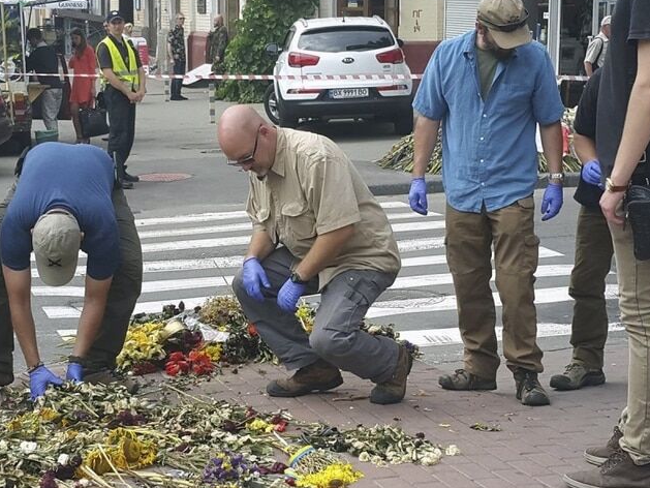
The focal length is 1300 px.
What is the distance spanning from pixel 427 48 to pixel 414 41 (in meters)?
0.76

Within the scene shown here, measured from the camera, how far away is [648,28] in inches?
173

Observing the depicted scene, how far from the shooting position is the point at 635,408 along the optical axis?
4678 mm

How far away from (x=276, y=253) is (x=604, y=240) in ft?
5.29

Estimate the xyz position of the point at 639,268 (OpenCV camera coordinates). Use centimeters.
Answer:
(110, 9, 462)

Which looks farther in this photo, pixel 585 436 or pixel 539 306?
pixel 539 306

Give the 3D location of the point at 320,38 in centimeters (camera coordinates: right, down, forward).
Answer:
(-6, -303, 1919)

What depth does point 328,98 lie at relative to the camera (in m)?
18.9

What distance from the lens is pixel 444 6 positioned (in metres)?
23.4

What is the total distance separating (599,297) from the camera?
21.3ft

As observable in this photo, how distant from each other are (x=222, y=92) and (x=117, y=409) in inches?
866

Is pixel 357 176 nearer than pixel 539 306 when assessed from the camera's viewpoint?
Yes

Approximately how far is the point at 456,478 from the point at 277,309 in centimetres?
149

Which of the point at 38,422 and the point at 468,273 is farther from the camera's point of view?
the point at 468,273

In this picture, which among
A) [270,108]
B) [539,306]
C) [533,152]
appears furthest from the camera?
[270,108]

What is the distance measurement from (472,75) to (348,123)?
1531 cm

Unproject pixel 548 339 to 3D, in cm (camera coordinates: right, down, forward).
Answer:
(136, 58, 798)

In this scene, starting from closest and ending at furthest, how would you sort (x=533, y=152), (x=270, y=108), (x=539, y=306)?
(x=533, y=152) → (x=539, y=306) → (x=270, y=108)

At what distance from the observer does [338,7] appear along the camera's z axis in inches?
1098

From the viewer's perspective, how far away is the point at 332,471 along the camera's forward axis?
490 cm

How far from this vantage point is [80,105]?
1756cm

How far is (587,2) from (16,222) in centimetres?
1441

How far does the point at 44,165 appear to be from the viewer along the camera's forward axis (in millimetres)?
5694
